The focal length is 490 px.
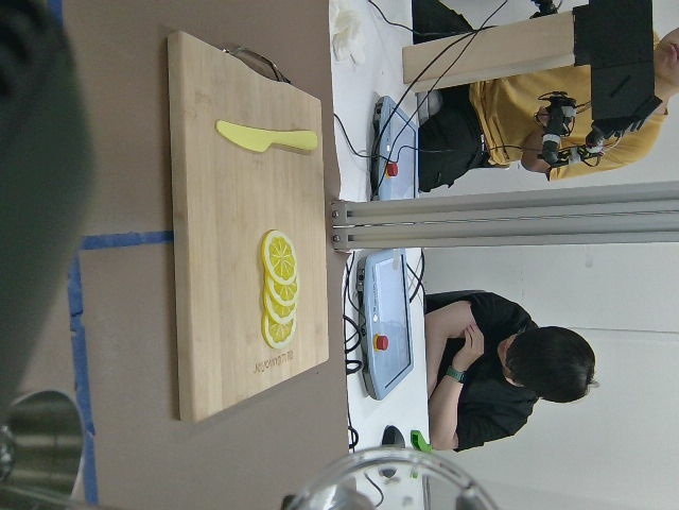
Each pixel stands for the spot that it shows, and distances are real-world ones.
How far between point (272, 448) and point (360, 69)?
768mm

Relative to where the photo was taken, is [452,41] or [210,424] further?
[452,41]

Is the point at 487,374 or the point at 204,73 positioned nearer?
the point at 204,73

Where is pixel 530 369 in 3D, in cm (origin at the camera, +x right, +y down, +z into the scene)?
(50.7, 30.8, 130.7)

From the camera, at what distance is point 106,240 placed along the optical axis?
1.181ft

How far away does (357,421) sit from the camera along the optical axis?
969mm

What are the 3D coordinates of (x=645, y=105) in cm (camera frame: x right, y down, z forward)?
(63.6, -30.8, 102.0)

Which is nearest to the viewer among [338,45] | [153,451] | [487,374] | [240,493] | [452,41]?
[153,451]

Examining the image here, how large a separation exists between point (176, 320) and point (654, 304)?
7.640ft

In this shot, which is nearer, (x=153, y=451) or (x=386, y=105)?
(x=153, y=451)

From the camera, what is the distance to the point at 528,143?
1585 millimetres

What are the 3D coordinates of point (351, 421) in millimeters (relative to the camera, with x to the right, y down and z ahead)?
(21, 323, 943)

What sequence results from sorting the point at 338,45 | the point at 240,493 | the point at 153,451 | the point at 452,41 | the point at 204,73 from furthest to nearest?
the point at 452,41 → the point at 338,45 → the point at 240,493 → the point at 204,73 → the point at 153,451

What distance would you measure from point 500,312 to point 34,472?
149.4 cm

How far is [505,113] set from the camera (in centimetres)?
155.3

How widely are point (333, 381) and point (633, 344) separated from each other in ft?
6.760

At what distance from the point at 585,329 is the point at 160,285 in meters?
2.321

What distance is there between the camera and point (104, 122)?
361mm

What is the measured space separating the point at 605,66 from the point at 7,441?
1.205 metres

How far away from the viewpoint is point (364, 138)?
1.027m

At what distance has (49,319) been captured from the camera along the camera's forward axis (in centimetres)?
32.2

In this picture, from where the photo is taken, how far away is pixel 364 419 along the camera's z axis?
998mm

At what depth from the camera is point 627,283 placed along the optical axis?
220.7 centimetres
